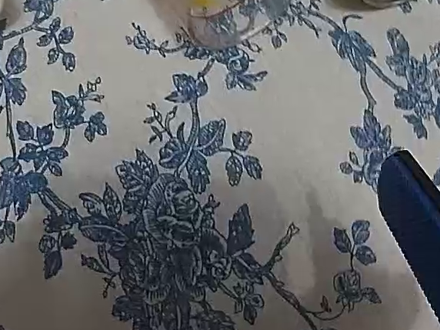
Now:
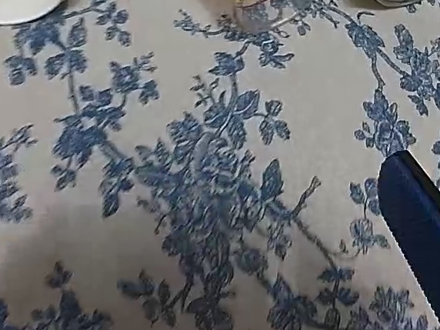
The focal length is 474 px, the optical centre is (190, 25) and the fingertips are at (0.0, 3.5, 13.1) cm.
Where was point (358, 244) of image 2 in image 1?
[343, 300]
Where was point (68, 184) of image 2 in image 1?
[6, 238]
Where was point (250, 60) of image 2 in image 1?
[214, 82]
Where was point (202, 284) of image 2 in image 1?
out of view
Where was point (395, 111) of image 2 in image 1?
[388, 136]
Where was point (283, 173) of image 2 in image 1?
[254, 220]
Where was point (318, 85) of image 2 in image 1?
[297, 109]
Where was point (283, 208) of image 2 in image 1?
[254, 262]
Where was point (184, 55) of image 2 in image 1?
[137, 78]
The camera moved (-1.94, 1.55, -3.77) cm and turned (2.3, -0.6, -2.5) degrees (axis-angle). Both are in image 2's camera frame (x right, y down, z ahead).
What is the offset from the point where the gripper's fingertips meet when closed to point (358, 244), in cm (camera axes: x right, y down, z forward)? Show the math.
In image 1: (343, 300)
Lens distortion: too large to triangulate
Depth: about 18.1 cm
Right of the camera: about 7.3 cm
Down from the camera: about 9.5 cm
Offset = (right, down, depth) - fingertips = (7.3, 9.5, 18.1) - (0.0, 3.5, 13.1) = (7.3, 6.0, 5.0) cm
Between the fingers? no
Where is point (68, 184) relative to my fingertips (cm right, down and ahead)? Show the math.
In image 1: (6, 238)
Lens distortion: too large to triangulate
Depth: about 19.4 cm
Right of the camera: about -5.3 cm
Down from the camera: about 6.9 cm
Offset = (right, down, depth) - fingertips = (-5.3, 6.9, 19.4) - (0.0, 3.5, 13.1) = (-5.3, 3.4, 6.3) cm
Between the fingers? no
